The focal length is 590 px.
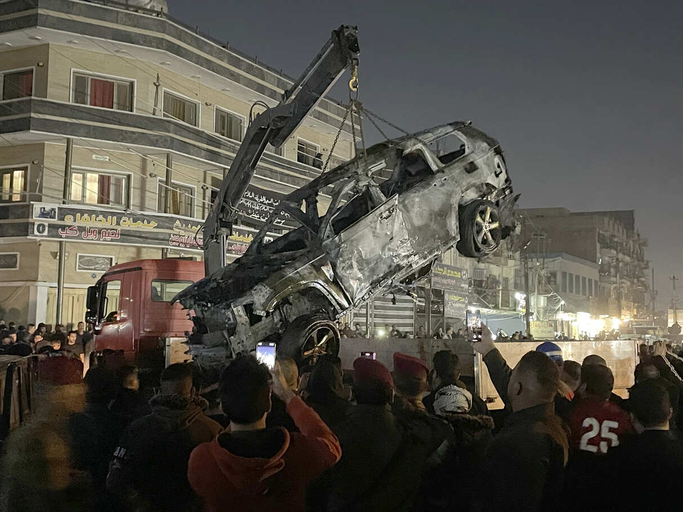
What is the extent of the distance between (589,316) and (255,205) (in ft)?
120

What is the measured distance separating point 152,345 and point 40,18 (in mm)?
16204

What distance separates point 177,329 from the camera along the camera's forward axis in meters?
10.6

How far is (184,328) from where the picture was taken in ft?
35.0

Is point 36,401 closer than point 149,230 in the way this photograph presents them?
Yes

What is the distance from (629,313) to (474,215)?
72.4 metres

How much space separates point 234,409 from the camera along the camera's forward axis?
2411 millimetres

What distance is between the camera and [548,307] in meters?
43.5

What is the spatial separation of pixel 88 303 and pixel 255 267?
17.8 ft

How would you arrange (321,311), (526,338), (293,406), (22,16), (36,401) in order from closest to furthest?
(293,406), (36,401), (321,311), (526,338), (22,16)

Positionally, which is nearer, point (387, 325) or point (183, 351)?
point (183, 351)

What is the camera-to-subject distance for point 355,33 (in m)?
8.20

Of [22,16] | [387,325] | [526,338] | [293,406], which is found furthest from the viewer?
[387,325]

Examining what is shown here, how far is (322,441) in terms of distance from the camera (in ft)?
8.81

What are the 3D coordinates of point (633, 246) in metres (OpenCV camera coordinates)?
(38.70, -1.27, 79.64)

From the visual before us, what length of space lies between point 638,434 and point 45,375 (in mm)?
3607

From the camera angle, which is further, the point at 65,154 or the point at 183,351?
the point at 65,154

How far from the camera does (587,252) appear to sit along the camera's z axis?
63.8 m

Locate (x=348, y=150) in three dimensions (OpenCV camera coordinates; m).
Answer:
(0.43, -6.24, 35.11)

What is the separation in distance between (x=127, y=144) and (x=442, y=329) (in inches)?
628

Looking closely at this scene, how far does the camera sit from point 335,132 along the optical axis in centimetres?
3150

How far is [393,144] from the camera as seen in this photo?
8511 mm

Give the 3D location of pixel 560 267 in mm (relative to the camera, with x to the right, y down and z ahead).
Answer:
(19039, 1031, 52065)
